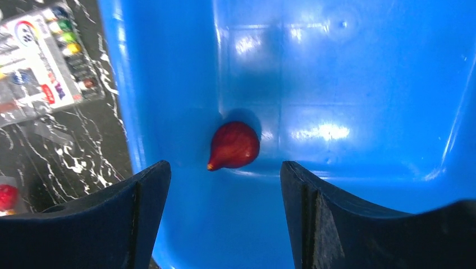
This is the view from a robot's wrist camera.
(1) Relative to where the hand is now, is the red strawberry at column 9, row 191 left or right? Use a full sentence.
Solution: Relative to the gripper, the red strawberry at column 9, row 191 is on the left.
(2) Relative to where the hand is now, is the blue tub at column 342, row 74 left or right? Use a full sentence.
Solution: Relative to the gripper, the blue tub at column 342, row 74 is on the right.
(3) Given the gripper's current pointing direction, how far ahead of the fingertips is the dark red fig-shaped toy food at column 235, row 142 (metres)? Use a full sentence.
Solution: Depth-wise, along the approach, the dark red fig-shaped toy food at column 235, row 142 lies in front of the fingers by 0.060 m.
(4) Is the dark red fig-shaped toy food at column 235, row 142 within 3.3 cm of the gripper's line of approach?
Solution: no
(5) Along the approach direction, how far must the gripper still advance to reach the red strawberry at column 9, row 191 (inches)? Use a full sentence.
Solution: The gripper's remaining advance to be level with the red strawberry at column 9, row 191 is 3.1 in.
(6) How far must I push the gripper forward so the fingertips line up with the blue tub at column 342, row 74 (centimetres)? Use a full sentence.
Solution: Along where the gripper points, the separation between its tips and the blue tub at column 342, row 74 is 11.4 cm.
